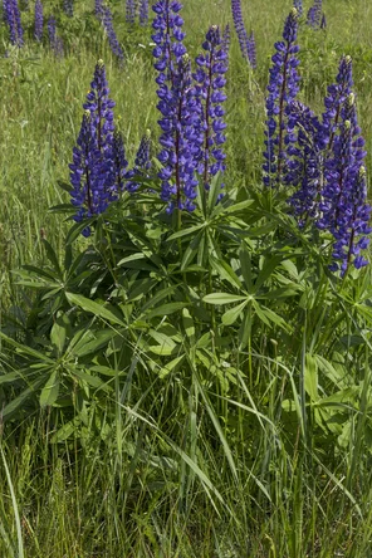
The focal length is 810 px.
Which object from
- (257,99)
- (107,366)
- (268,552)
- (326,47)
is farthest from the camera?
(326,47)

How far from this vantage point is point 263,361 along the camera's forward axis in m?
2.09

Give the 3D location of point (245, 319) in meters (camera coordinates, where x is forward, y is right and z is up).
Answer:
(1.90, 0.14, -0.10)

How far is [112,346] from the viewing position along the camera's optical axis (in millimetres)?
1942

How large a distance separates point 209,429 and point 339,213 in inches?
25.2

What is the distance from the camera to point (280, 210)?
7.54ft

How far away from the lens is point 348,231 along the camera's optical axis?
2.02 m

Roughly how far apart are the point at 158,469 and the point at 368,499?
0.54 m

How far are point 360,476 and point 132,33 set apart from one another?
526 cm

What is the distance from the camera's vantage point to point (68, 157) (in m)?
3.88

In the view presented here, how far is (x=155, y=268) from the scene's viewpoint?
6.63ft

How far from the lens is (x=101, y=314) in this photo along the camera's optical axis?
1.91 meters

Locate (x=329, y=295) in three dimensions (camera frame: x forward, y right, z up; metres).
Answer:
(2.08, 0.37, -0.04)

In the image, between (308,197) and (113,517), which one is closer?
(113,517)

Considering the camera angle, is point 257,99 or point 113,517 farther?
point 257,99

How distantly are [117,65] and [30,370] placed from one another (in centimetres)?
431

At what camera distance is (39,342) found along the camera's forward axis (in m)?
1.94

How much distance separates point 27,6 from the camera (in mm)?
7277

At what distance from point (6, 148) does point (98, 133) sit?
1777 millimetres

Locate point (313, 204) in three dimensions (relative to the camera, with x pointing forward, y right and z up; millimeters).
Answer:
(2221, 350, 205)

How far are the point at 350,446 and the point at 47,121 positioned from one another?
3.07 meters

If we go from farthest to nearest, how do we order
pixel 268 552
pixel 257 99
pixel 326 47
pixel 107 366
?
pixel 326 47, pixel 257 99, pixel 107 366, pixel 268 552
